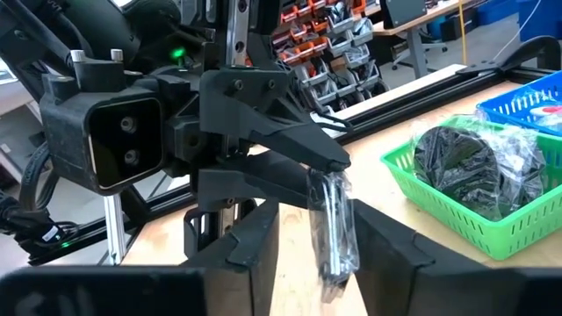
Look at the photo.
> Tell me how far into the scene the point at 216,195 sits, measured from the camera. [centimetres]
around 15.8 centimetres
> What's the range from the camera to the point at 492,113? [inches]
around 13.0 inches
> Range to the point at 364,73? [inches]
around 79.9 inches
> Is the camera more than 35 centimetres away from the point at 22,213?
yes
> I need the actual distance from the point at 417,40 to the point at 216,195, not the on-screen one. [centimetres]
around 257.8 centimetres
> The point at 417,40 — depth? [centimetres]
around 226.2 centimetres
